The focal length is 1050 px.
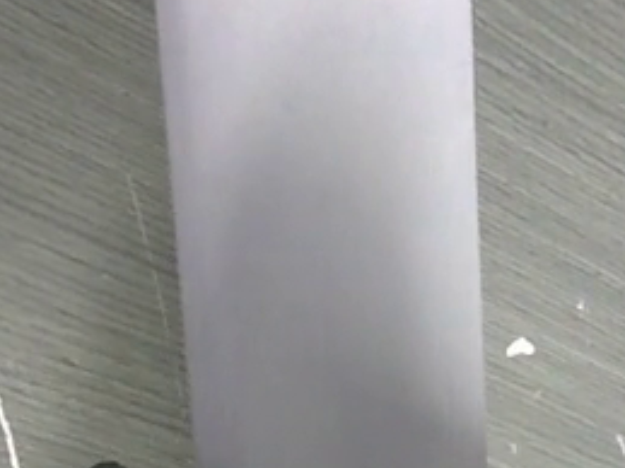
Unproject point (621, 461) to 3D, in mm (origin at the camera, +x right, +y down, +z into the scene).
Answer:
(119, 87, 389)

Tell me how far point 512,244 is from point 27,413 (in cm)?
16.7

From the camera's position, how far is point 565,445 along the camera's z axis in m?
0.38

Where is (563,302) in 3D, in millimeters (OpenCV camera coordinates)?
(89, 25, 366)

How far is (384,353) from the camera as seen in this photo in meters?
0.13

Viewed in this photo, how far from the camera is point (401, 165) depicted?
5.00 inches

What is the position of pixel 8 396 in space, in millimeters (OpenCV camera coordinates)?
(-88, 47, 300)

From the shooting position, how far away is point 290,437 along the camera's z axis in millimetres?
125

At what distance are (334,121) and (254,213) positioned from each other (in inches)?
0.56

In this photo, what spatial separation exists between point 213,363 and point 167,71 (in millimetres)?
36

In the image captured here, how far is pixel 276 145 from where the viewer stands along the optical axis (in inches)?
4.97

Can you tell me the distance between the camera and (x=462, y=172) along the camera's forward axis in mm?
132

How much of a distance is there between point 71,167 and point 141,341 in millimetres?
55

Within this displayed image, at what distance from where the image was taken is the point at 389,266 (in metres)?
0.13

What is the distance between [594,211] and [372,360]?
0.26 metres

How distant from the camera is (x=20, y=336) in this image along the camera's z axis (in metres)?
0.30

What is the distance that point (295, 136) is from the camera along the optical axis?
0.414 ft

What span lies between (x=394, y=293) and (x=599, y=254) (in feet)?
0.85
